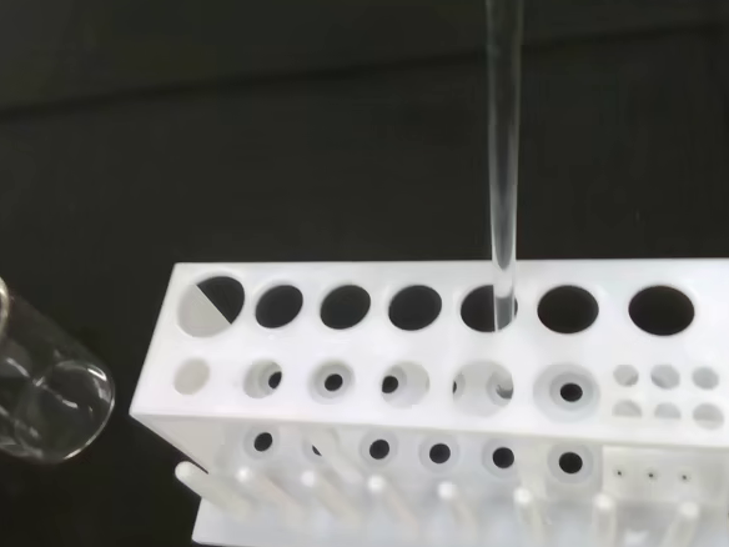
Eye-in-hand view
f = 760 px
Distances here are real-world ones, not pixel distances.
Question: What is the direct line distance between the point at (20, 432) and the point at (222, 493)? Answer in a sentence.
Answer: Measured point to point, the point at (20, 432) and the point at (222, 493) are 11.4 cm apart.

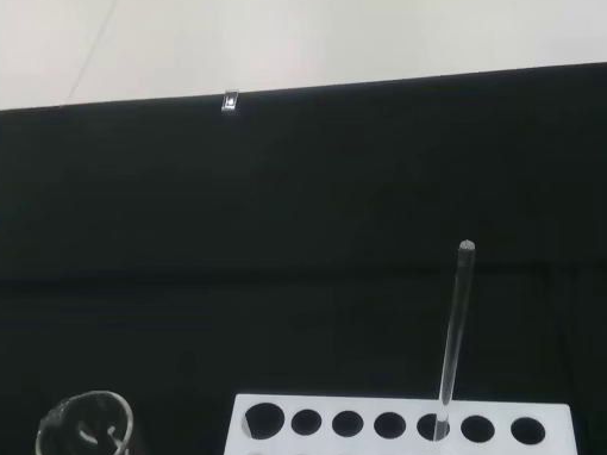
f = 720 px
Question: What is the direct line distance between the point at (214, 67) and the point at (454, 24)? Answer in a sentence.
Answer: Measured point to point, the point at (214, 67) and the point at (454, 24) are 34.7 cm apart.

